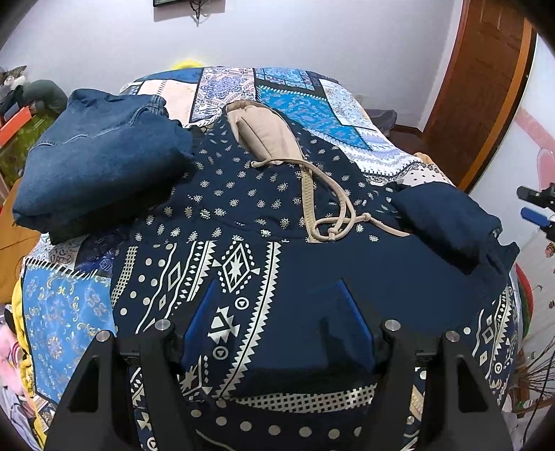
depth reading for the patterned navy hoodie at pixel (242, 253): 19.7 cm
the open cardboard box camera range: Not found
pixel of the folded sleeve: (449, 224)
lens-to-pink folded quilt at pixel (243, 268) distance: No pink folded quilt in this image
patchwork quilt (x, y): (299, 102)
